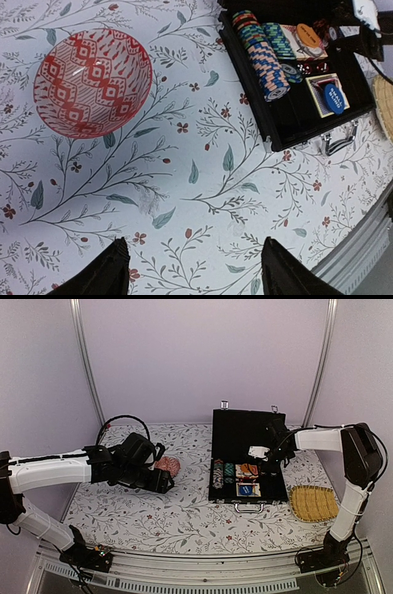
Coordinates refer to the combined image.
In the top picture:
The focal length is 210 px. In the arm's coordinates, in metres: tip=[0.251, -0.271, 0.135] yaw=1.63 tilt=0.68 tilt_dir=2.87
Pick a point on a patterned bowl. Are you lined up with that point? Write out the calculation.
Patterned bowl: pixel (92, 82)
Spot straight below the gripper: (165, 215)
Offset right in the image ≈ -0.090 m
Offset up in the image ≈ 0.143 m
Image right, in the arm's axes = (cos(yaw), sin(yaw)) = (cos(1.63), sin(1.63)) = (-0.059, 0.998)
Image up, in the arm's axes = (-sin(yaw), cos(yaw)) = (-0.998, -0.059)
Move = offset right × image right + offset up × image up = -0.090 × (-0.059, 0.998) + 0.143 × (-0.998, -0.059) = (-0.137, -0.098) m
Goal = tip + move = (0.251, -0.271) + (-0.137, -0.098) = (0.114, -0.369) m
Length of the move = √((-0.137)² + (-0.098)²) = 0.168 m
Lined up (within 0.02 m)? 0.168 ≥ 0.02, so no
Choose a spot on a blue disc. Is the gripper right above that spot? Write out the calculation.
Blue disc: pixel (333, 99)
Spot straight below the gripper: (165, 215)
Offset right in the image ≈ 0.236 m
Offset up in the image ≈ 0.149 m
Image right, in the arm's axes = (cos(yaw), sin(yaw)) = (cos(1.63), sin(1.63)) = (-0.059, 0.998)
Image up, in the arm's axes = (-sin(yaw), cos(yaw)) = (-0.998, -0.059)
Move = offset right × image right + offset up × image up = 0.236 × (-0.059, 0.998) + 0.149 × (-0.998, -0.059) = (-0.163, 0.227) m
Goal = tip + move = (0.251, -0.271) + (-0.163, 0.227) = (0.088, -0.044) m
Length of the move = √((-0.163)² + 0.227²) = 0.279 m
Lined up (within 0.02 m)? 0.279 ≥ 0.02, so no
